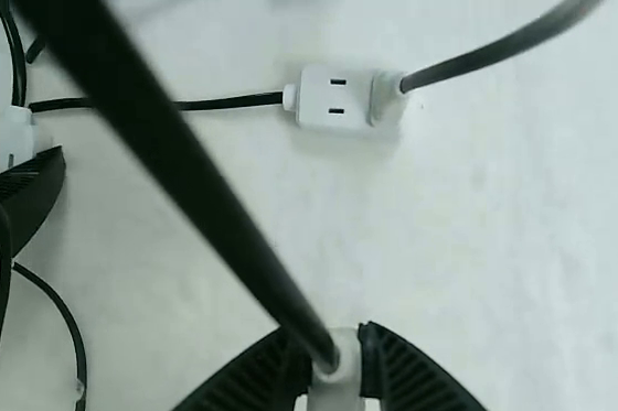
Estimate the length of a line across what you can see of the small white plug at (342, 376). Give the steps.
Real size ≈ 1.2 cm
Opposite edges: (311, 376), (361, 376)
Size in the image = 361 - 311 = 50 px
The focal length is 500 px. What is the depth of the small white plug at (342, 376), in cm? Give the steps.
Depth = focal length * real size / size in the image = 500 * 1.2 / 50 = 12.0 cm
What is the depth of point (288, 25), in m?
0.227
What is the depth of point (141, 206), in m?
0.248
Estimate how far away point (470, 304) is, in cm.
24.5
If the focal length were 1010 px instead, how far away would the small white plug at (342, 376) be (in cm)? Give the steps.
Depth = focal length * real size / size in the image = 1010 * 1.2 / 50 = 24.2 cm
